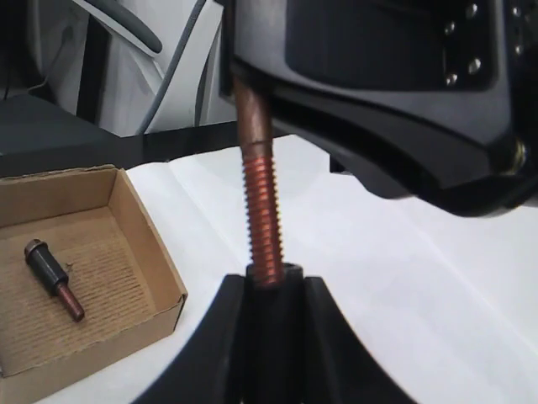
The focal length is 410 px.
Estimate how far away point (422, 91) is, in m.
0.110
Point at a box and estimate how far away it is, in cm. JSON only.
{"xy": [127, 244], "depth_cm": 41.3}
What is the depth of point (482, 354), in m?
0.468
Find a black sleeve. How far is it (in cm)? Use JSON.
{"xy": [274, 337], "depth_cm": 9.9}
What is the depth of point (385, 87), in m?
0.111
